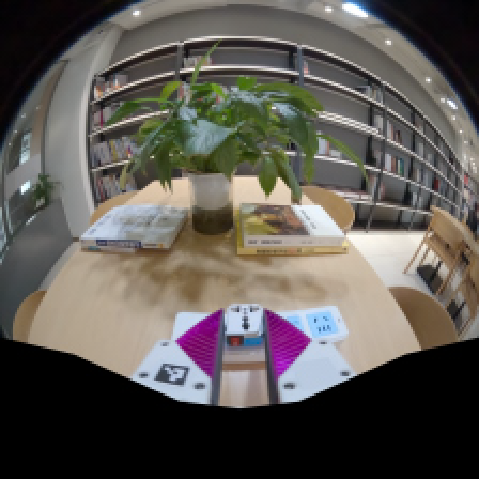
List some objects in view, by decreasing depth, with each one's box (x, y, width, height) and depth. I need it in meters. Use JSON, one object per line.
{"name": "book", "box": [316, 137, 13, 19], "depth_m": 1.563}
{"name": "wooden chair", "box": [90, 190, 47, 35], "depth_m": 0.706}
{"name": "wooden chair", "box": [302, 186, 53, 47], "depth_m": 0.705}
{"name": "book", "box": [79, 205, 109, 45], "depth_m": 0.364}
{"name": "book", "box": [240, 203, 104, 43], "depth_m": 0.361}
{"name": "book", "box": [235, 212, 114, 45], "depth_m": 0.333}
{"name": "white power strip", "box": [171, 306, 178, 58], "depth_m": 0.181}

